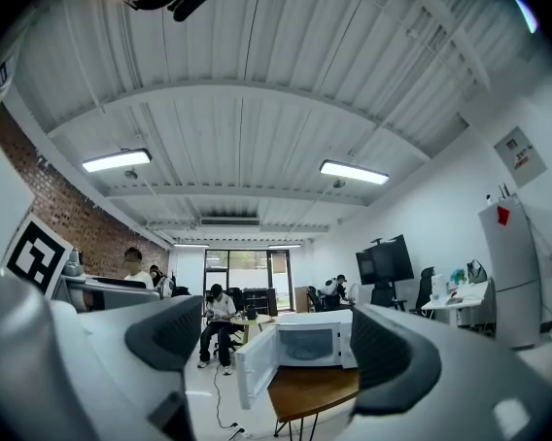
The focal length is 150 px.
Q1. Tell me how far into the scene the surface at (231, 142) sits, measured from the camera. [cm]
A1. about 201.0 cm

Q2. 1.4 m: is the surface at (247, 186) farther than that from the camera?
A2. yep

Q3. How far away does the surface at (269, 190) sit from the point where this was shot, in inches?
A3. about 121.1 in

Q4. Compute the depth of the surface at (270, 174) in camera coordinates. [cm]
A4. about 269.0 cm

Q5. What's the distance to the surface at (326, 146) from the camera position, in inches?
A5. about 84.6 in

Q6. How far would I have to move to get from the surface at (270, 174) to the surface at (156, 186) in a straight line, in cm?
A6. about 245.4 cm

